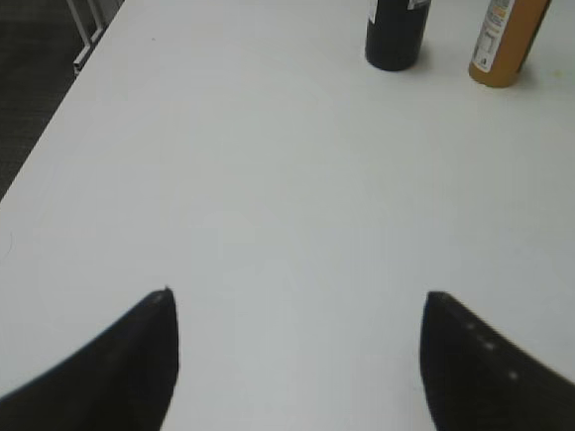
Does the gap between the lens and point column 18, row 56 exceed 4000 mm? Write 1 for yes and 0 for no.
0

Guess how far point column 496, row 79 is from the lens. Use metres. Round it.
0.50

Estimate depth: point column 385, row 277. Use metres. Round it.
0.37

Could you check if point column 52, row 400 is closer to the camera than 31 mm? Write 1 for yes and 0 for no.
0

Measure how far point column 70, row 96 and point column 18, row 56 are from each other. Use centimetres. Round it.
144

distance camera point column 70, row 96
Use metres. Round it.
0.50

